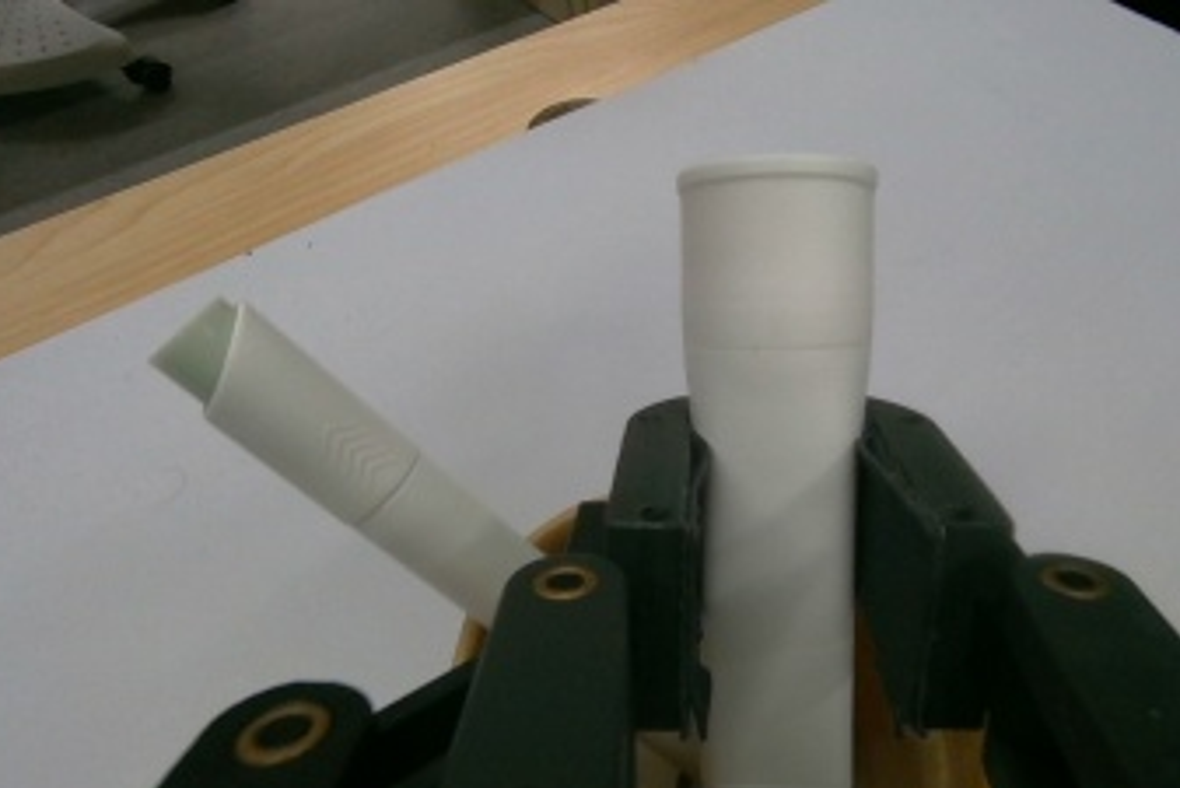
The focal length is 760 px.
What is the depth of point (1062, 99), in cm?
32.7
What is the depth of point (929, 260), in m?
0.267
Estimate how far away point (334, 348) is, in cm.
23.9
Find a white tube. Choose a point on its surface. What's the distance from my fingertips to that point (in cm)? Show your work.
Where the fingertips would meet: at (758, 471), depth ≈ 11.4 cm
White tube: at (278, 404), depth ≈ 8.2 cm
Forward = object depth - fingertip depth = 8.2 - 11.4 = -3.2 cm
Right of the fingertips ≈ -5.4 cm
Down from the fingertips ≈ -0.9 cm
Straight-line distance = √(forward² + right² + down²) = √((-3.2)² + (-5.4)² + (-0.9)²) = 6.3 cm
